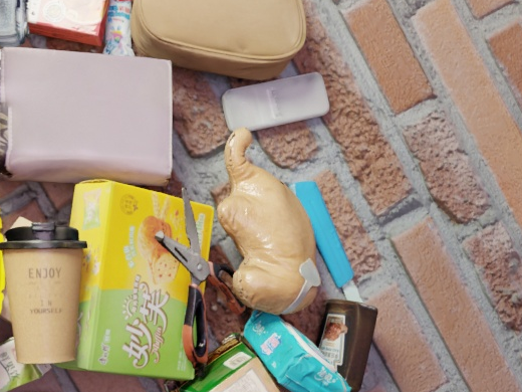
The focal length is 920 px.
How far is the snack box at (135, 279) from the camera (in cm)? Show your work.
Edges: (126, 184), (126, 375)
True size parallel to the image plane ≈ 21.6 cm
Size in pixels = 375 - 184 = 191 px
Depth = focal length × true size / size in pixels = 920 × 21.6 / 191 = 104.0 cm
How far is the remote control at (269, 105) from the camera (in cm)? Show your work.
Edges: (224, 114), (327, 92)
True size parallel to the image plane ≈ 13.1 cm
Size in pixels = √((327 - 224)² + (114 - 92)²) = 105 px
Depth = focal length × true size / size in pixels = 920 × 13.1 / 105 = 114.8 cm
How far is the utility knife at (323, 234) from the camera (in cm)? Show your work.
Edges: (303, 181), (353, 301)
True size parallel to the image plane ≈ 16.4 cm
Size in pixels = √((353 - 303)² + (301 - 181)²) = 130 px
Depth = focal length × true size / size in pixels = 920 × 16.4 / 130 = 116.1 cm
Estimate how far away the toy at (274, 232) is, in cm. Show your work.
Edges: (246, 128), (280, 314)
True size parallel to the image plane ≈ 22.5 cm
Size in pixels = √((280 - 246)² + (314 - 128)²) = 189 px
Depth = focal length × true size / size in pixels = 920 × 22.5 / 189 = 109.5 cm
